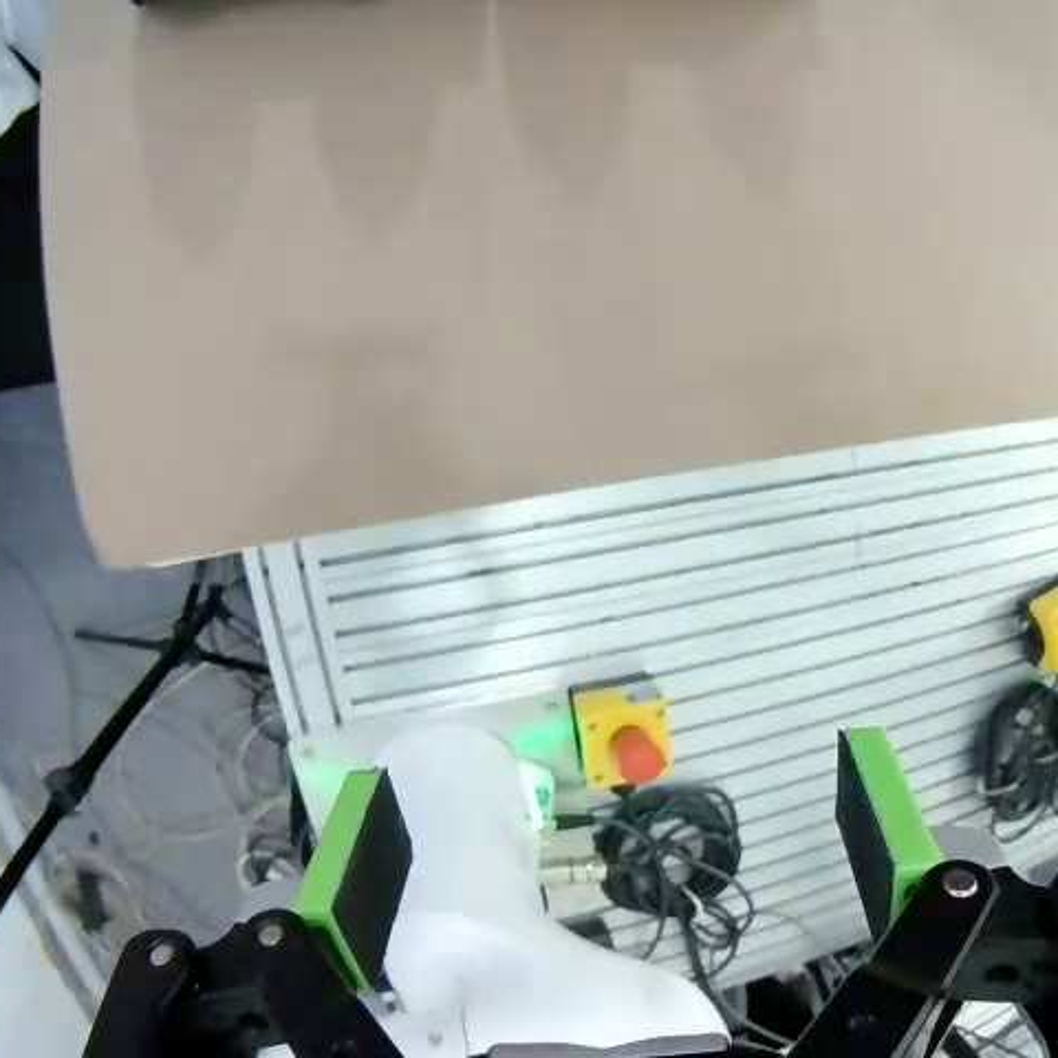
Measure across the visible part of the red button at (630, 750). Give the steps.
Real span ≈ 4.9 cm
Edges: (615, 732), (655, 779)
Apparent span = √((655 - 615)² + (779 - 732)²) = 62 px
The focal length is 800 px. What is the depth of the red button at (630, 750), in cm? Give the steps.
Depth = focal length · real span / apparent span = 800 · 4.9 / 62 = 63.2 cm
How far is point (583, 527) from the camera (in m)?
0.657
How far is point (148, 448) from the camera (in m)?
0.432
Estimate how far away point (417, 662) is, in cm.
64.6
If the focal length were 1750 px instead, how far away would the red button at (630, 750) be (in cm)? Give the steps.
Depth = focal length · real span / apparent span = 1750 · 4.9 / 62 = 138.3 cm
